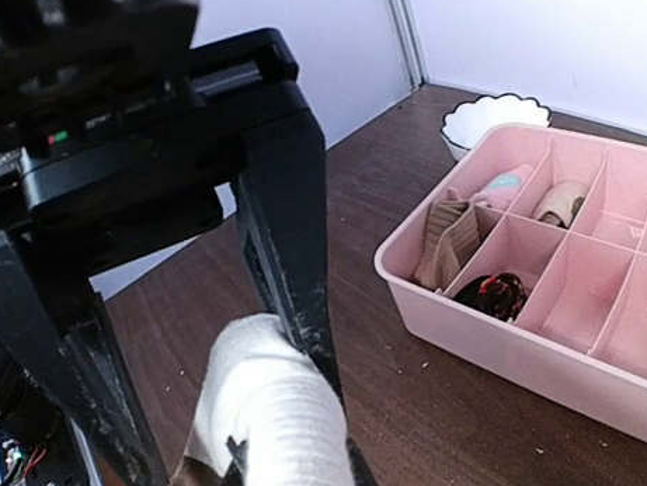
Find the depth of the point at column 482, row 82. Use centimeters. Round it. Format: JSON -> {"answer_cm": 72}
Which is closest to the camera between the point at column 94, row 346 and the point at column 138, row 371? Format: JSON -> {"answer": "point at column 94, row 346"}
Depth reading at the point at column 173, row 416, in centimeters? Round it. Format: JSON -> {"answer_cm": 41}
